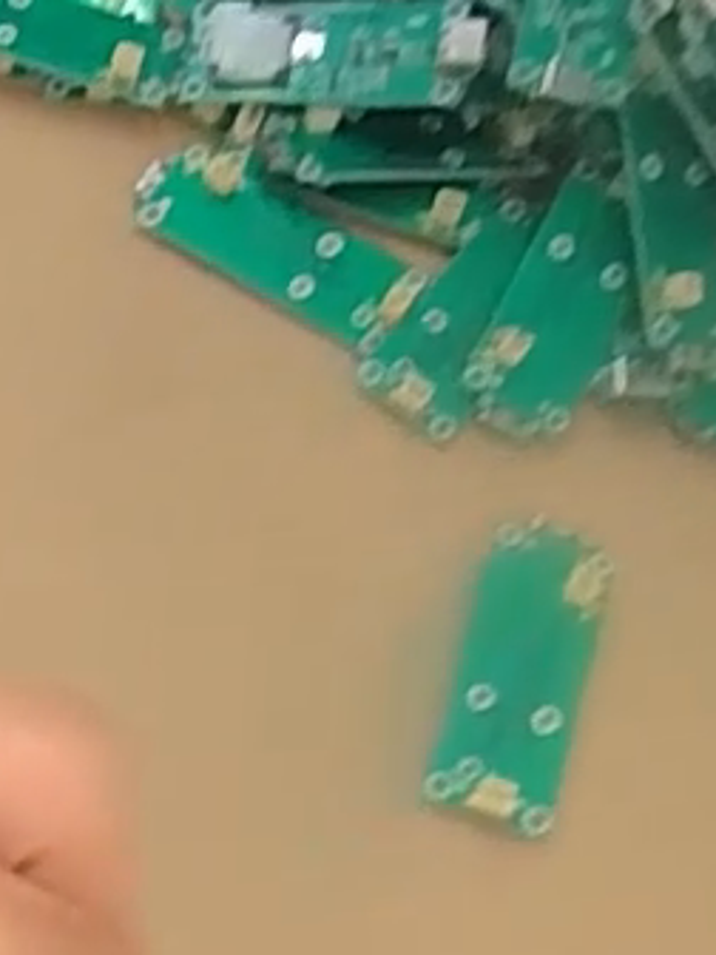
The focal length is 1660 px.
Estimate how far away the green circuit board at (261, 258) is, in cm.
28.2
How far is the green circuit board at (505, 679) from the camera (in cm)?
24.9
